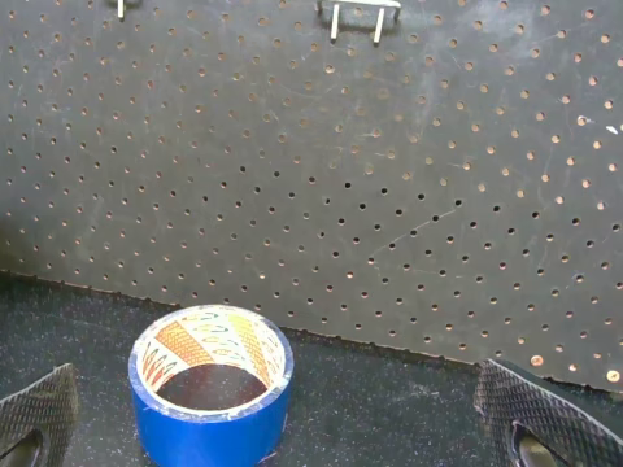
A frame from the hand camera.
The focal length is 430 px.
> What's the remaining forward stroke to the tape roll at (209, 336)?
5.6 inches
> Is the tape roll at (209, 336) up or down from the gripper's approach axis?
down
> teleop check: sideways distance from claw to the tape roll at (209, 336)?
1.9 inches left
